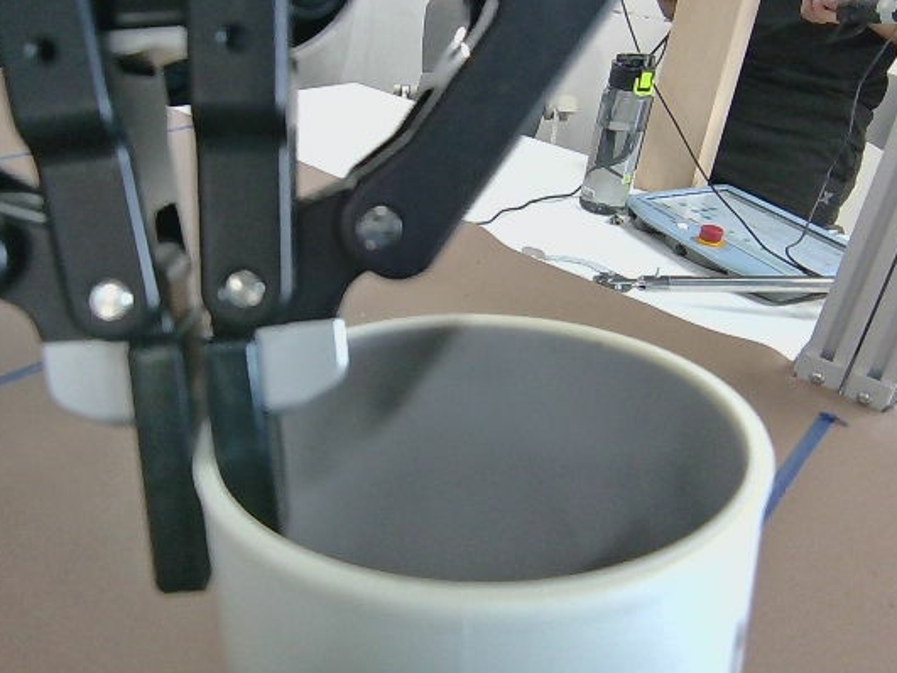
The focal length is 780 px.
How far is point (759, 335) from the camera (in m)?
0.874
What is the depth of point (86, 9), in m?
0.097
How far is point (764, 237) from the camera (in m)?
1.054
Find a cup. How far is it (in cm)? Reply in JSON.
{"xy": [521, 494], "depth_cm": 15.7}
